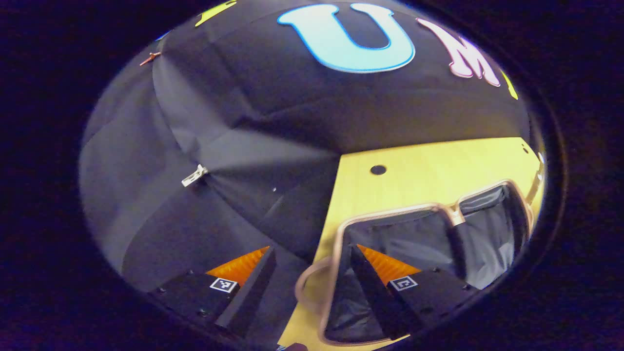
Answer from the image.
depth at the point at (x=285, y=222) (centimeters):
55.5
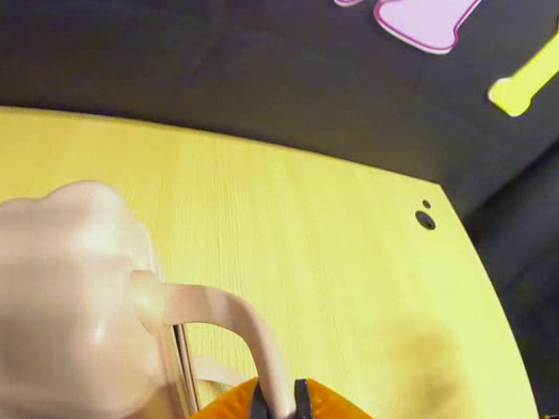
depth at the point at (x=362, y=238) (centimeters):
55.8
